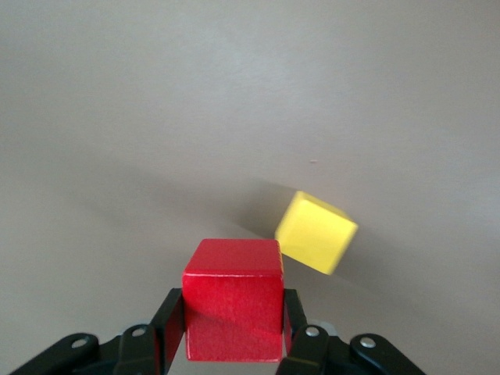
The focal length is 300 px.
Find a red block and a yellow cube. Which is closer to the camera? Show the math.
Red block: pixel (233, 287), depth: about 14.6 cm
Yellow cube: pixel (315, 232), depth: about 24.8 cm
Compare the depths: 14.6 < 24.8
Closer to the camera: red block
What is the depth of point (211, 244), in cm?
18.6
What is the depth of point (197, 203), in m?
0.300
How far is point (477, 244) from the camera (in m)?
0.286
